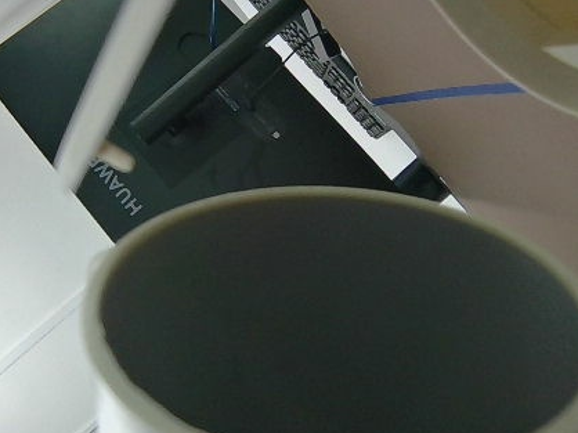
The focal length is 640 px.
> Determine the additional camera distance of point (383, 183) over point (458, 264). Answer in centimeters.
67.4 centimetres more distance.
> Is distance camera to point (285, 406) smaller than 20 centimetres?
Yes
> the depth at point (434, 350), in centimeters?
Roughly 14.4 centimetres from the viewpoint.
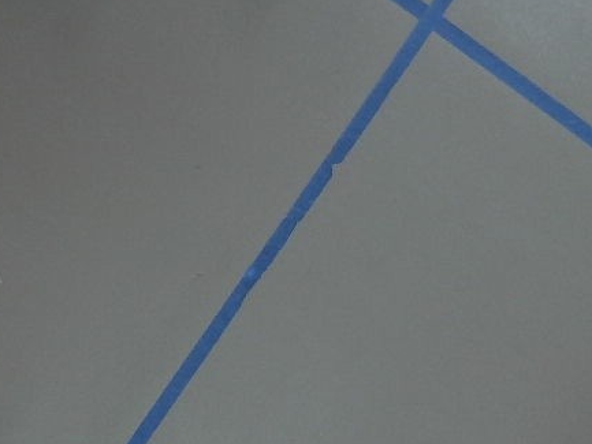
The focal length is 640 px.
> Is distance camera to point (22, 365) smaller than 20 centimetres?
No
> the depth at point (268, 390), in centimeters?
Roughly 39.9 centimetres from the viewpoint.
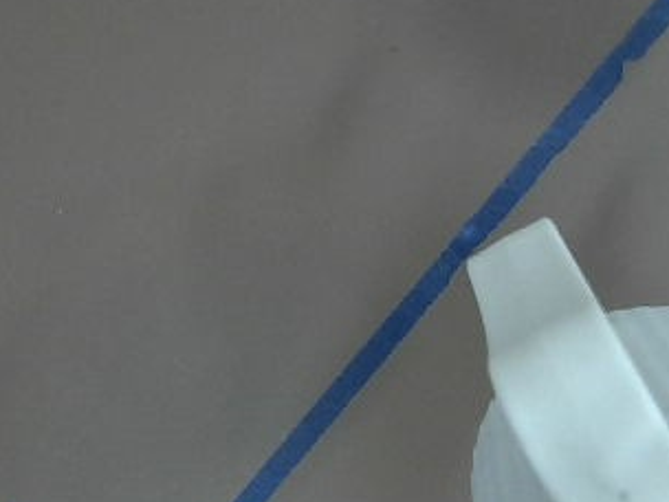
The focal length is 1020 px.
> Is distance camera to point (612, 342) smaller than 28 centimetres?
Yes
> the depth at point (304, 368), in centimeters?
Roughly 39.2 centimetres from the viewpoint.
